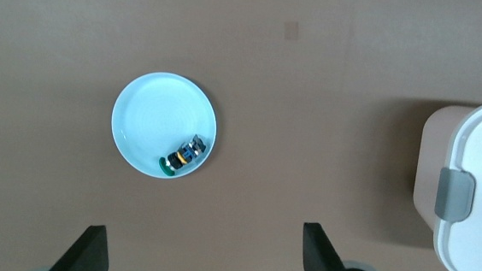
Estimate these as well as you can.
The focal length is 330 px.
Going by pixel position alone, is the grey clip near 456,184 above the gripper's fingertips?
yes
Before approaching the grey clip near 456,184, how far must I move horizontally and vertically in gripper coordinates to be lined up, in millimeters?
right: 284 mm; down: 53 mm
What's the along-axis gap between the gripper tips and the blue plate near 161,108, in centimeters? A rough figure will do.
~42 cm
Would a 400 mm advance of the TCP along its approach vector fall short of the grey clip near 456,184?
no
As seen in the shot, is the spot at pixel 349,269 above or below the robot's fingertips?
below
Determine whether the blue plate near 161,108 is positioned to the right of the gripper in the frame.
no
